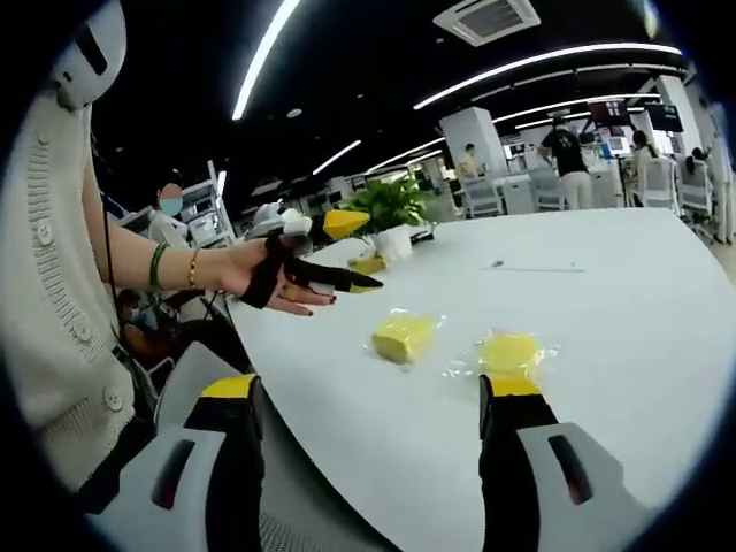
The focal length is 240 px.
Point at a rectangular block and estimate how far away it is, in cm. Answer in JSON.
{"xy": [403, 337], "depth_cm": 37.7}
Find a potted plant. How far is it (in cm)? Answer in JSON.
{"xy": [391, 213], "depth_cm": 87.6}
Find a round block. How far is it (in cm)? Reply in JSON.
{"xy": [511, 351], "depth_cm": 25.4}
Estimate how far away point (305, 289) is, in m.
0.313
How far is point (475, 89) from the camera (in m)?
3.602
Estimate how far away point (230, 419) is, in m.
0.066
